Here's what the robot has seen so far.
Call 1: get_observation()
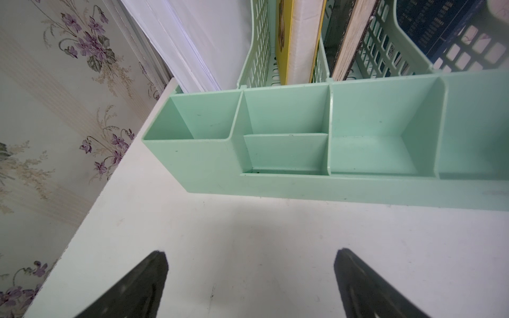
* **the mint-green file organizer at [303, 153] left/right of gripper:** right
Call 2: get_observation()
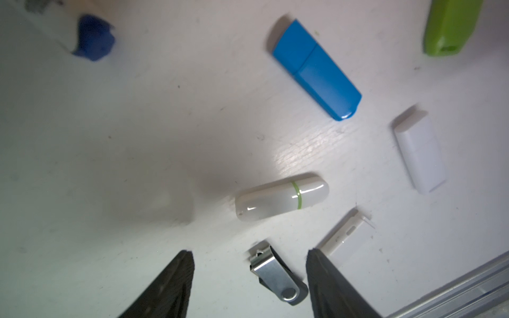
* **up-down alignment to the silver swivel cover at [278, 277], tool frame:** 4 cm down
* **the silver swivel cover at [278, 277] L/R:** right
